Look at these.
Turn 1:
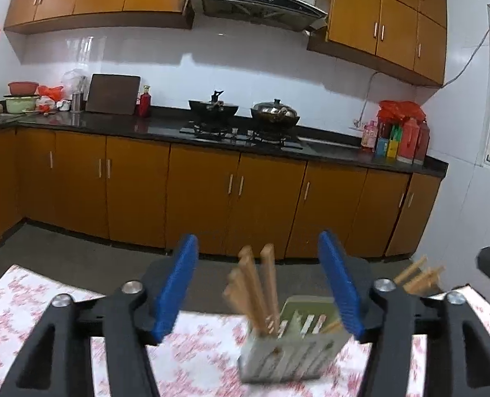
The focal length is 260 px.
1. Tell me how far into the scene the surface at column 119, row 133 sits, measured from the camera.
Roughly 123 centimetres from the viewpoint.
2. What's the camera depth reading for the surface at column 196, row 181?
Estimated at 137 centimetres.
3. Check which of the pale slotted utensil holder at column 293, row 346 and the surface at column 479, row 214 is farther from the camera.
Probably the surface at column 479, row 214.
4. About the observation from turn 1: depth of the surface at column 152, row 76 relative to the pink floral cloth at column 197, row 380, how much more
The surface at column 152, row 76 is farther by 132 centimetres.
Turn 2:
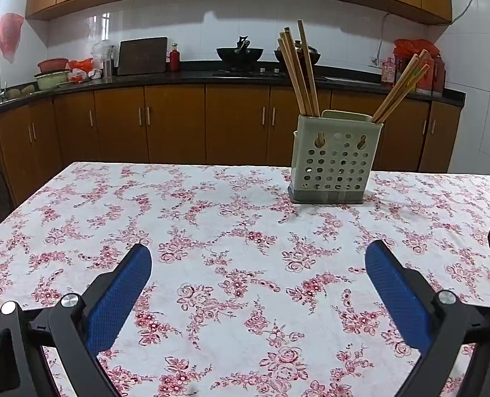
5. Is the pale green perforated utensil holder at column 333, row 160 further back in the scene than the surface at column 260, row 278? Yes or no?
Yes
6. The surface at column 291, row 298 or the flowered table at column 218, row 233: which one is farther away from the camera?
The flowered table at column 218, row 233 is the farther one.
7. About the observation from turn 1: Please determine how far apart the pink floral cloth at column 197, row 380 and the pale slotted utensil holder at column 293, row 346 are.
Approximately 16 centimetres.
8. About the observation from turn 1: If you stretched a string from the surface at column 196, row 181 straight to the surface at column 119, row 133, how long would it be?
It's about 50 centimetres.
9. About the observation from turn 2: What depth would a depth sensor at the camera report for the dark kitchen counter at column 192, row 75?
Its depth is about 145 centimetres.
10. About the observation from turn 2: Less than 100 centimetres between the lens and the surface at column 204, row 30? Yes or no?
No
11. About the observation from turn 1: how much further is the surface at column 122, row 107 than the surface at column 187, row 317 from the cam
Something like 120 centimetres.
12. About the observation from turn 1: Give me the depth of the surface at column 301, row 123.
Roughly 185 centimetres from the viewpoint.
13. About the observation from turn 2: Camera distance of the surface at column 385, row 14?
Maybe 152 centimetres.
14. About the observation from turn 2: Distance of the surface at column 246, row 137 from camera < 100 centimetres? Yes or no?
No
